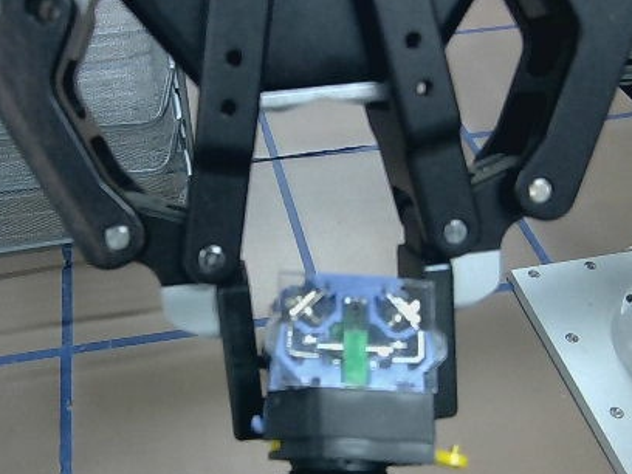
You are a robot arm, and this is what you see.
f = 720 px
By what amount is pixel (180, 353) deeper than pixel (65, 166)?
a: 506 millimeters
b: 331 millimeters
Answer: a
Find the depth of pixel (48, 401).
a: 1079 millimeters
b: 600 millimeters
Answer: b
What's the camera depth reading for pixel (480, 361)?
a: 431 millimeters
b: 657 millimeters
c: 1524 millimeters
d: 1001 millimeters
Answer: b
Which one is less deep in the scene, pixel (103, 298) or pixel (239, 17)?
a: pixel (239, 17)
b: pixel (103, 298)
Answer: a
